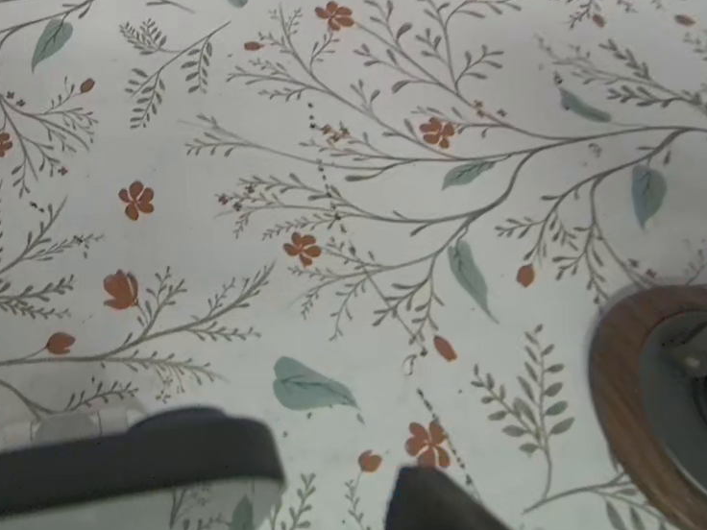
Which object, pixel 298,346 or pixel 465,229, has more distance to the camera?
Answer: pixel 465,229
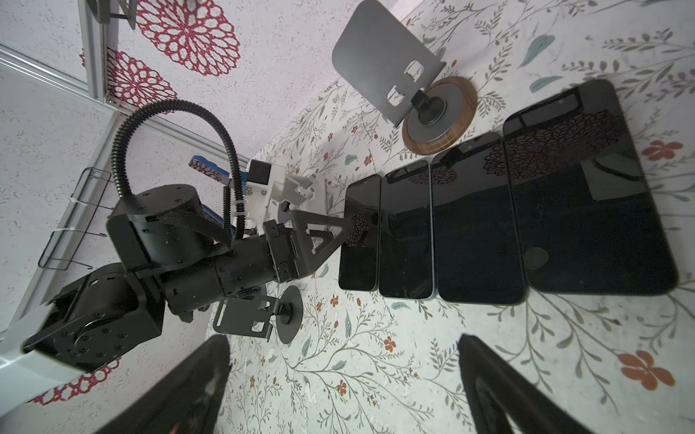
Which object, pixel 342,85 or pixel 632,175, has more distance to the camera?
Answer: pixel 342,85
